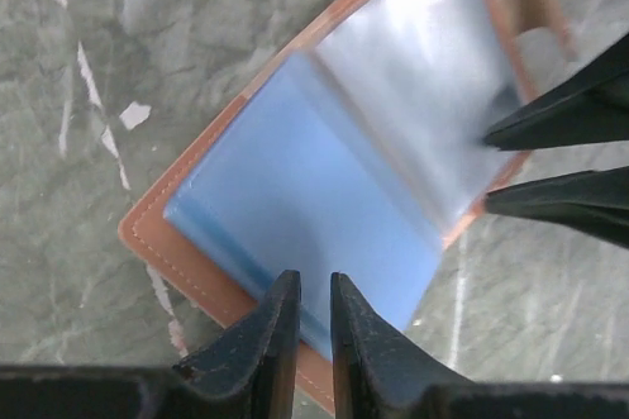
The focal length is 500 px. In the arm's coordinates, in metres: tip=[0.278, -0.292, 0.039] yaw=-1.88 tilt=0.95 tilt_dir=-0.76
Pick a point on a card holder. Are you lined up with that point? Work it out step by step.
Card holder: pixel (198, 200)
Going straight down, the gripper lands at: (302, 278)
Error right in the picture: about -0.033 m
Error up in the picture: about 0.025 m
Picture right, in the arm's axes = (cos(yaw), sin(yaw)) = (cos(-1.88), sin(-1.88)) = (-0.304, -0.953)
Picture up, in the arm's axes = (-sin(yaw), cos(yaw)) = (0.953, -0.304)
Move = error right * picture right + error up * picture up = -0.033 * (-0.304, -0.953) + 0.025 * (0.953, -0.304) = (0.034, 0.024) m
New position = tip + move = (0.278, -0.292) + (0.034, 0.024) = (0.312, -0.268) m
Length of the move = sqrt(0.034^2 + 0.024^2) = 0.042 m
Lined up (within 0.02 m)? 0.042 >= 0.02, so no
